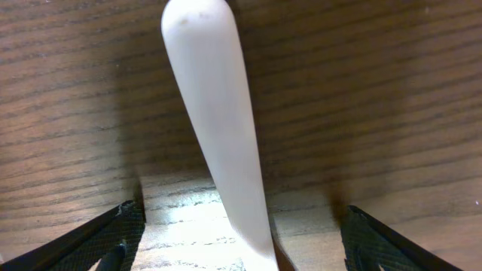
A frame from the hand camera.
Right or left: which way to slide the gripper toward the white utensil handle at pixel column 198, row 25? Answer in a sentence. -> The lateral correction needed for the white utensil handle at pixel column 198, row 25 is to the left.
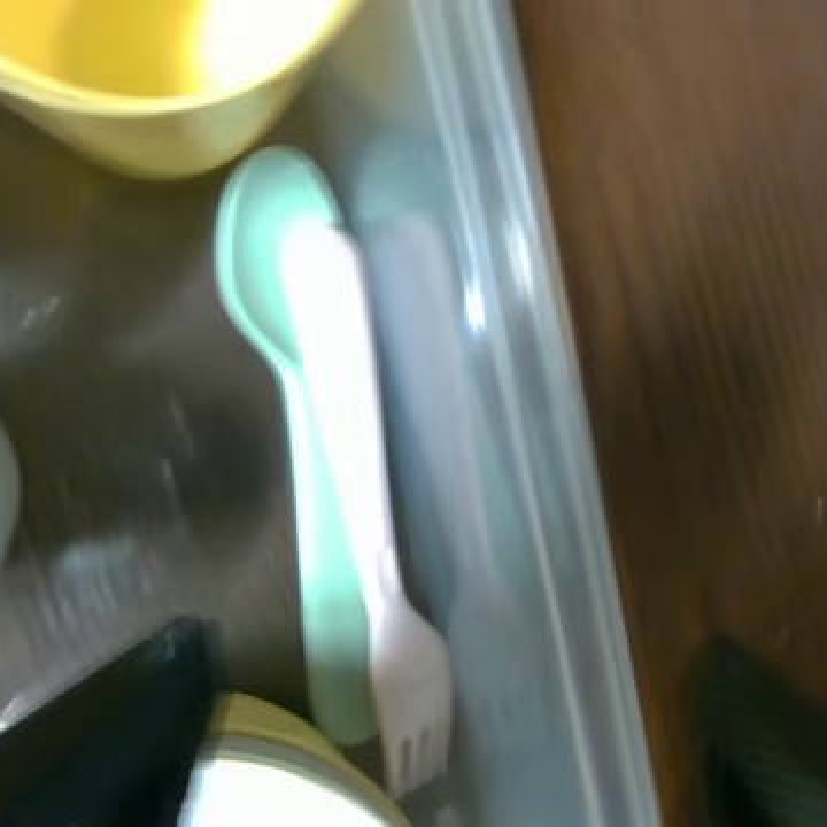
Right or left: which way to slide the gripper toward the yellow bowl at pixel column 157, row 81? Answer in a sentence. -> The lateral correction needed for the yellow bowl at pixel column 157, row 81 is to the left.
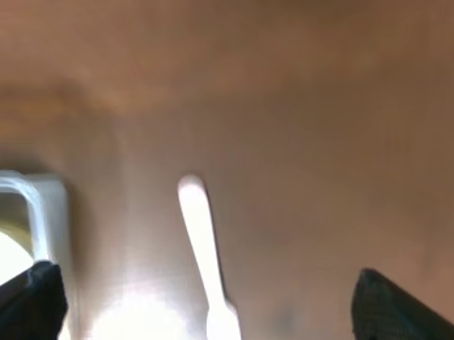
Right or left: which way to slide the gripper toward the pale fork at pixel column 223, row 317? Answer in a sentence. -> The lateral correction needed for the pale fork at pixel column 223, row 317 is to the right.
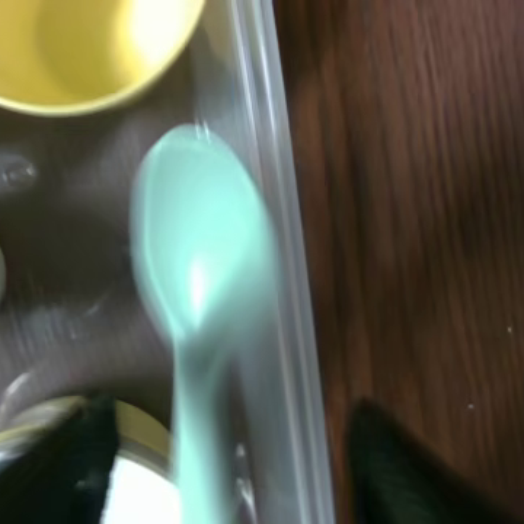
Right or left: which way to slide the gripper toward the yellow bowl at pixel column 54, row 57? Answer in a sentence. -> The lateral correction needed for the yellow bowl at pixel column 54, row 57 is to the left.
